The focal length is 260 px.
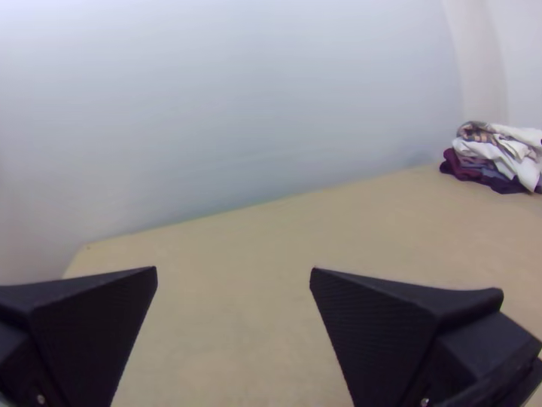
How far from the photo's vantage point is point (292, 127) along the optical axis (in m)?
0.616

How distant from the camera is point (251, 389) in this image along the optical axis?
0.177 m

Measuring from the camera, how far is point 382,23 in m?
0.636

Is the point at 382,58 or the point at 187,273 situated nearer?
the point at 187,273

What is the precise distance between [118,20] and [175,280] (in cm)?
56.4

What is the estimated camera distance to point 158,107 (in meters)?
0.490

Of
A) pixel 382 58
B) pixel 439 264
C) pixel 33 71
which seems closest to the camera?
pixel 439 264

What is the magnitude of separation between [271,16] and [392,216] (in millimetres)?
532

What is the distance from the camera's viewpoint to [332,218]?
479 millimetres

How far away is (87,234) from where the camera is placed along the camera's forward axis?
48.8cm

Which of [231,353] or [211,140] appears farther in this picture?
[211,140]

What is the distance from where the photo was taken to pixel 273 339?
231 millimetres

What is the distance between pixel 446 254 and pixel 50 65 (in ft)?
2.743

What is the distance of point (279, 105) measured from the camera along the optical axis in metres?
0.590

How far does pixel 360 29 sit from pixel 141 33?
0.597 m

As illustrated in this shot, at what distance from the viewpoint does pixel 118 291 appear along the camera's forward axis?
0.067 m

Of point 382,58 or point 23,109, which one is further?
point 382,58

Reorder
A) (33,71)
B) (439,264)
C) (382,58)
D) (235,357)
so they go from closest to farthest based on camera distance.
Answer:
(235,357) < (439,264) < (33,71) < (382,58)

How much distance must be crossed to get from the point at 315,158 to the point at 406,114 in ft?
1.308

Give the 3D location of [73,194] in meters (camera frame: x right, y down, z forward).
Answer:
(-0.437, -0.022, 0.457)

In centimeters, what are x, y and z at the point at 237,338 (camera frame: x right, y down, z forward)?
(-3.0, 13.6, 23.5)

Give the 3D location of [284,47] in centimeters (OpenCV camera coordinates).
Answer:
(4.6, -37.9, 55.6)

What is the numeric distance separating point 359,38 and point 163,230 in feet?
2.438
